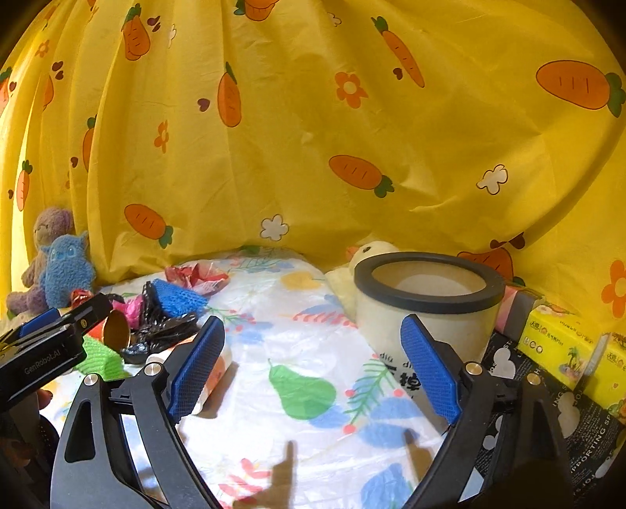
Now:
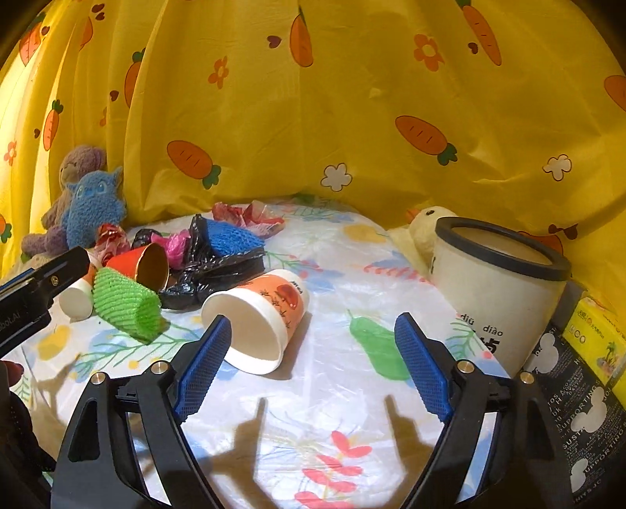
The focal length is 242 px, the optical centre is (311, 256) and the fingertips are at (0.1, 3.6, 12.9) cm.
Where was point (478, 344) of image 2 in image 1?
[389, 383]
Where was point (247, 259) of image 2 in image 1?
[184, 322]
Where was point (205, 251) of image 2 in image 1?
[156, 314]
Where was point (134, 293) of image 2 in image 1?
[101, 354]
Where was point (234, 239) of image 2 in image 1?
[181, 300]
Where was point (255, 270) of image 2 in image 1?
[193, 330]
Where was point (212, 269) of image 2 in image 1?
[159, 331]
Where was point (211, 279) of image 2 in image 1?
[160, 339]
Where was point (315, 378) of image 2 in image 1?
[234, 417]
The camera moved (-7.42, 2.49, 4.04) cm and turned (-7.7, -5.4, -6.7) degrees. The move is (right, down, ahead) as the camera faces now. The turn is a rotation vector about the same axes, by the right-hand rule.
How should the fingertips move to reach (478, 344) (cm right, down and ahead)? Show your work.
Same point in image 1: (389, 383)
Lens distortion: too large to triangulate
Depth ≈ 18.1 cm
Right of the camera ≈ 16.1 cm
Down from the camera ≈ 8.5 cm
Offset = (right, down, depth) - fingertips = (16.1, 8.5, 18.1) - (0.1, 3.6, 12.9) = (16.0, 4.9, 5.2) cm
Between the fingers? no
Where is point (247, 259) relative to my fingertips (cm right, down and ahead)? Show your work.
Same point in image 1: (184, 322)
Lens distortion: too large to triangulate
Depth ≈ 24.6 cm
Right of the camera ≈ -6.7 cm
Down from the camera ≈ 0.3 cm
Offset = (right, down, depth) - fingertips = (-6.7, 0.3, 24.6) - (0.1, 3.6, 12.9) = (-6.8, -3.3, 11.7) cm
Between the fingers? no
